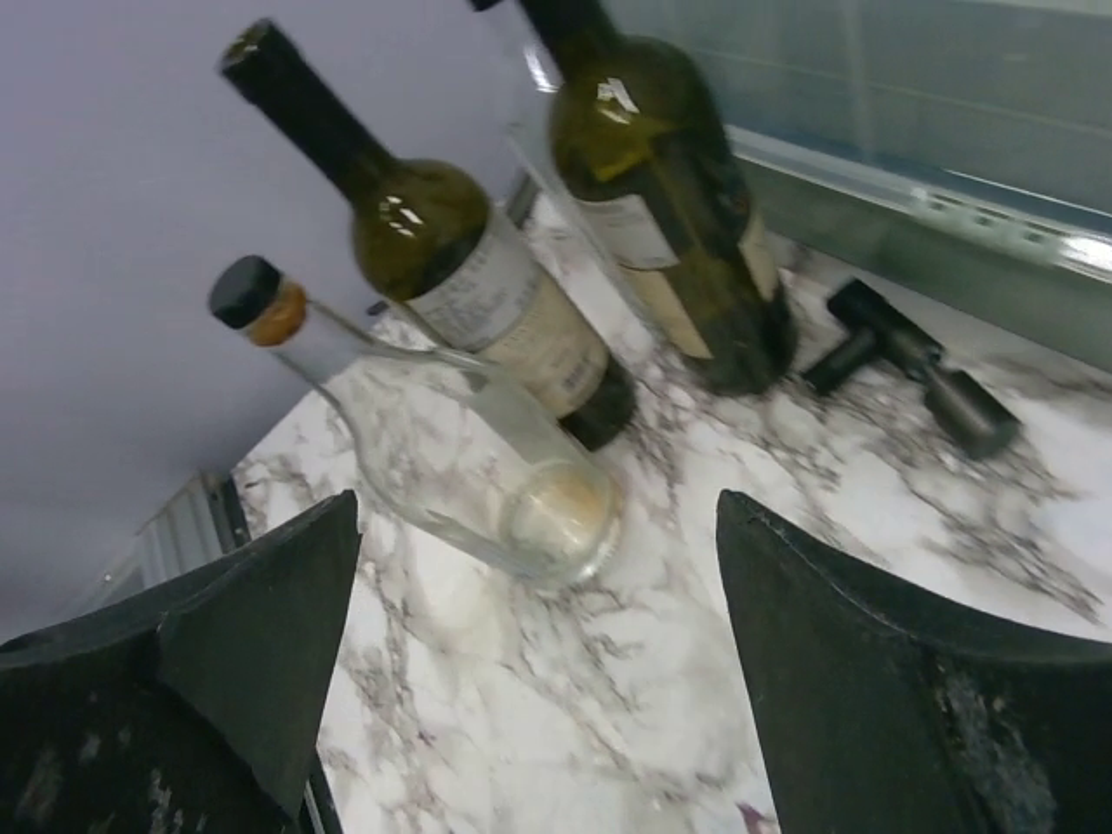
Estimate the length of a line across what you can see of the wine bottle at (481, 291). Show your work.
Actual size ≈ 28.8 cm
Edge pixels: (234, 44), (620, 430)
Size in pixels = √((620 - 234)² + (430 - 44)²) = 546 px
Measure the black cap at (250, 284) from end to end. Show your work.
Actual size ≈ 2.7 cm
Edge pixels: (217, 317), (270, 265)
Size in pixels = √((270 - 217)² + (317 - 265)²) = 74 px
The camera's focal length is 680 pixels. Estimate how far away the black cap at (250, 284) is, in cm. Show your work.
Depth = focal length · actual size / size in pixels = 680 · 2.7 / 74 = 24.8 cm
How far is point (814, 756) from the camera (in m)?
0.091
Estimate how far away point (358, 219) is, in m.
0.313
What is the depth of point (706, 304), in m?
0.341
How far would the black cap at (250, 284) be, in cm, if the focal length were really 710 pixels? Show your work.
Depth = focal length · actual size / size in pixels = 710 · 2.7 / 74 = 25.9 cm
